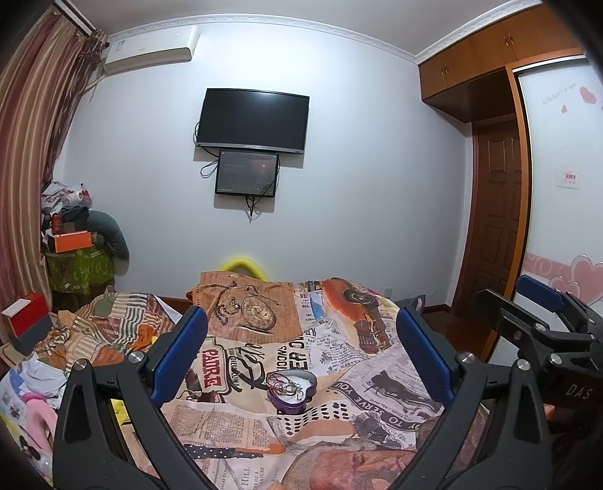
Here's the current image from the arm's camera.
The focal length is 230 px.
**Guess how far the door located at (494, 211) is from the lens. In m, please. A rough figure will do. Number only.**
1.6

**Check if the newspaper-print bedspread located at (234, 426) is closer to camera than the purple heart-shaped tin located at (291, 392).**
Yes.

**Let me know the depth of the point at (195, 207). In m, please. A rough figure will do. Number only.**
1.5

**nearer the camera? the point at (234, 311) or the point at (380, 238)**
point at (234, 311)

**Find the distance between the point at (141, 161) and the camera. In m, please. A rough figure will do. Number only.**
1.3

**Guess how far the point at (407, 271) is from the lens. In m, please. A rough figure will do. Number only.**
1.9

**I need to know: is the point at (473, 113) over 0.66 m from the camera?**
Yes.

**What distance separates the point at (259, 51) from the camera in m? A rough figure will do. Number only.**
1.3

